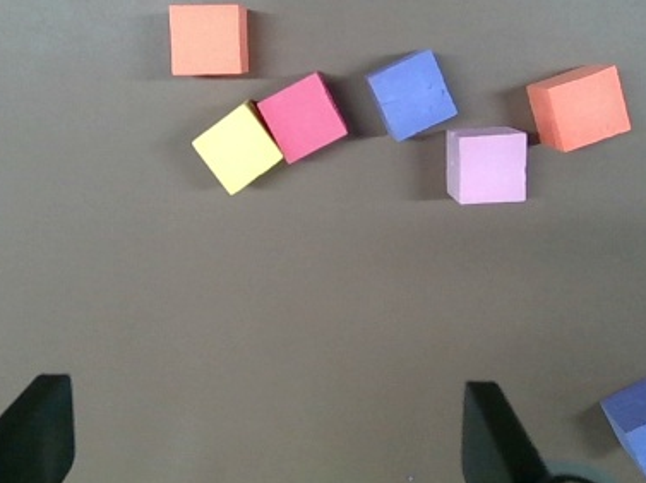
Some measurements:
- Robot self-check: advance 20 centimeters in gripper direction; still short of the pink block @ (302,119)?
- Yes
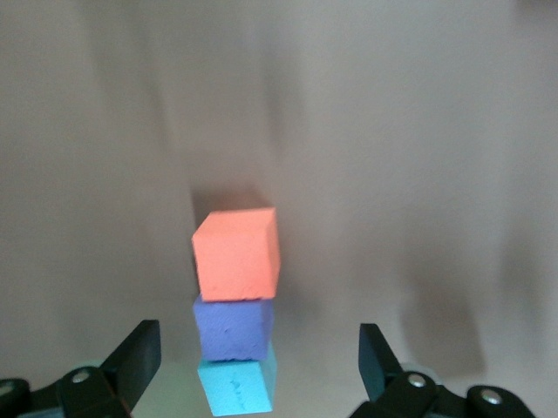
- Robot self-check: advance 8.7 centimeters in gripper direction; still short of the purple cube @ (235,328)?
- Yes
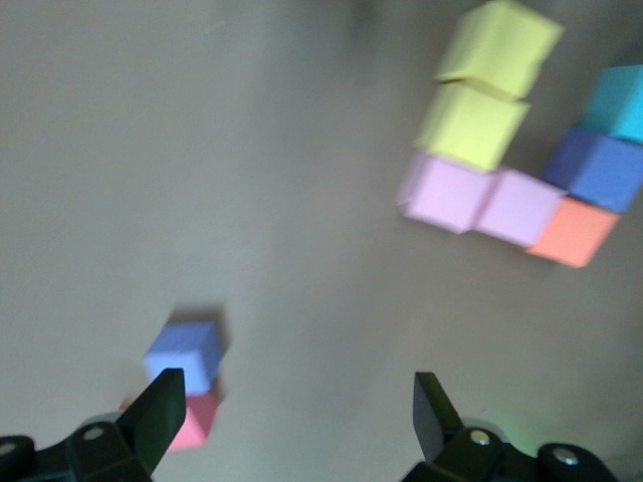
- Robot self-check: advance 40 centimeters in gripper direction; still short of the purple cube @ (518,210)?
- No
